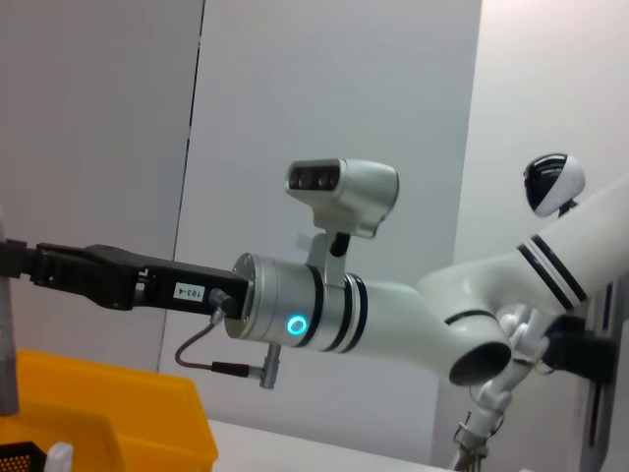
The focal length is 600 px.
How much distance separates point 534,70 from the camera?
2.391m

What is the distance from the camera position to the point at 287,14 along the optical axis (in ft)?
2.791

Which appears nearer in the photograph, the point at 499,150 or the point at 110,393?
the point at 110,393

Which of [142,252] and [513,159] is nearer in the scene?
[142,252]

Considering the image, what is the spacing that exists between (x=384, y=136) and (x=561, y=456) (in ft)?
6.573

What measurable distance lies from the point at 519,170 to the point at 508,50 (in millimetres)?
478

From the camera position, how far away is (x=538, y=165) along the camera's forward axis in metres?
1.967

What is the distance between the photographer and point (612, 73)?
2360mm

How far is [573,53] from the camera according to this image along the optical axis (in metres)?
2.363

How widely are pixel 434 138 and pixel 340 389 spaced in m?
0.367

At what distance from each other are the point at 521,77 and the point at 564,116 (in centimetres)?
23.1

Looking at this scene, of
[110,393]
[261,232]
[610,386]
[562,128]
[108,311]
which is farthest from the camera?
[562,128]

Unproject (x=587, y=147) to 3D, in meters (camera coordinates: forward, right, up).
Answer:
(2.398, 1.106, 0.363)

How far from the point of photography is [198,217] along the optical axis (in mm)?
866

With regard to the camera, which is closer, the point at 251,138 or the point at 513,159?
the point at 251,138

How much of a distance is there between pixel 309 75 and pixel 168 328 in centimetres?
41.4

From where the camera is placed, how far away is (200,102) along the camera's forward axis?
0.866 metres

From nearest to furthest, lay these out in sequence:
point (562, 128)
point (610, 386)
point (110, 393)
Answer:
1. point (110, 393)
2. point (610, 386)
3. point (562, 128)

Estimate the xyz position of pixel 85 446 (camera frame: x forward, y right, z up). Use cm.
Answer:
(41.7, -15.4, -14.4)

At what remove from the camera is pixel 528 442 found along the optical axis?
7.751 feet

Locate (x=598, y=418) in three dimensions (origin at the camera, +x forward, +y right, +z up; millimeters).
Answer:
(1784, 855, -532)

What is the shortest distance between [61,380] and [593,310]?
5.732 ft

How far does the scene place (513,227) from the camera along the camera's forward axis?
243.4cm
